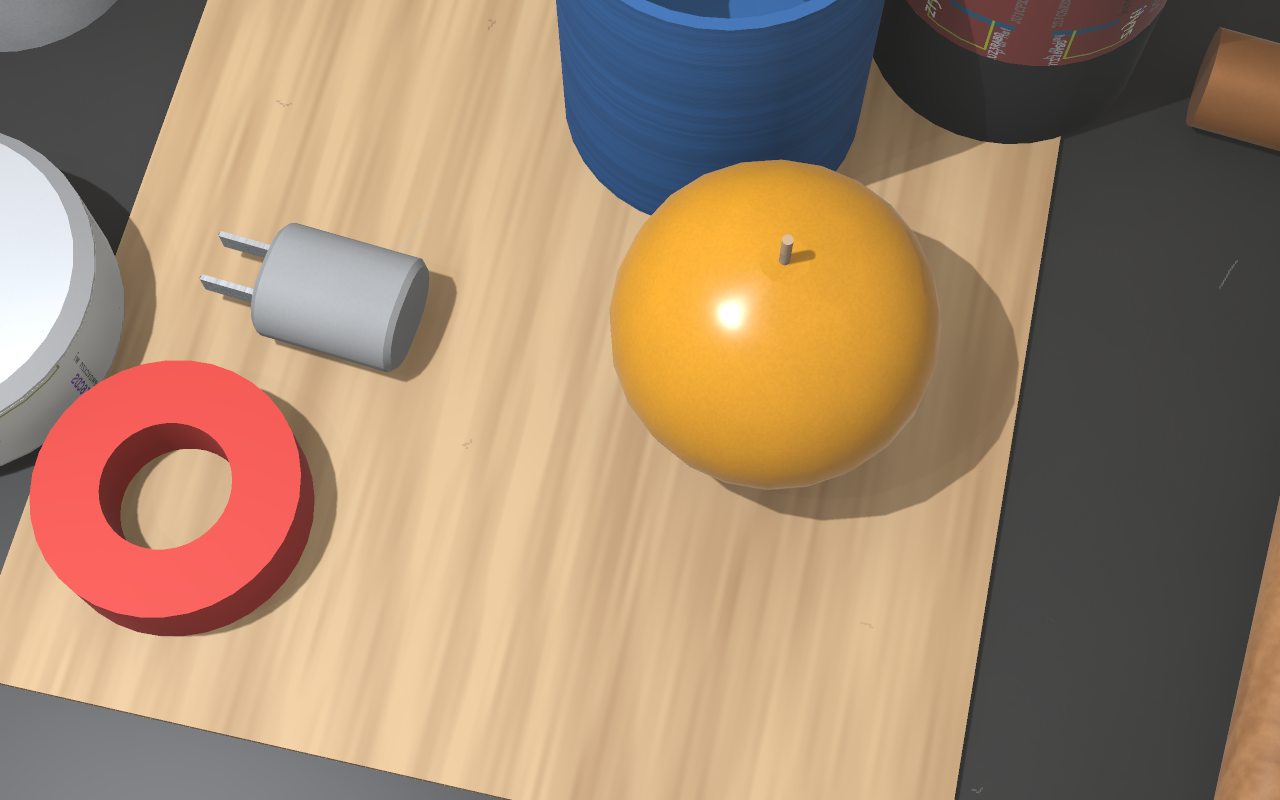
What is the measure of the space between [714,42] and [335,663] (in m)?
0.174

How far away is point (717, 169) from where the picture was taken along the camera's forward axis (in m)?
0.448

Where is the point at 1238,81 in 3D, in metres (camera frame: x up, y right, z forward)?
(0.083, 0.155, 0.469)

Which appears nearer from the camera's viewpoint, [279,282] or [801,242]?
[801,242]

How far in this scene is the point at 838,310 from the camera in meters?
0.394

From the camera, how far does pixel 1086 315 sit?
1.550 feet

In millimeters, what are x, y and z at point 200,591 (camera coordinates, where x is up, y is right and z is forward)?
(-45, -103, 425)

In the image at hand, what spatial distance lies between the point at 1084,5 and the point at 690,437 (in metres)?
0.139

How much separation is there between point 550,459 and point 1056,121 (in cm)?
16.1

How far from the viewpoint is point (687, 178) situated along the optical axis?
0.454 meters

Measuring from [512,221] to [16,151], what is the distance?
4.95 inches

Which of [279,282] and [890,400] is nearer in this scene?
[890,400]

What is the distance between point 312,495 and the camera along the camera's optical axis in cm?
45.0

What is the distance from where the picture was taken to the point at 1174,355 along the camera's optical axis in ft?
1.536

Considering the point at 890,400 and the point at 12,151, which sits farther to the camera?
the point at 12,151

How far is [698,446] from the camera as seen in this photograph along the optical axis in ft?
1.348

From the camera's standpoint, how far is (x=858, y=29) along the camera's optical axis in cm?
41.5

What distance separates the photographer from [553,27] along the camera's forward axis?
1.644ft

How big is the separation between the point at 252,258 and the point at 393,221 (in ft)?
0.125

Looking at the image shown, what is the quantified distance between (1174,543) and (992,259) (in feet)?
0.285

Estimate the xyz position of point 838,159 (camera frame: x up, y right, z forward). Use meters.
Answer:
(0.064, 0.053, 0.479)
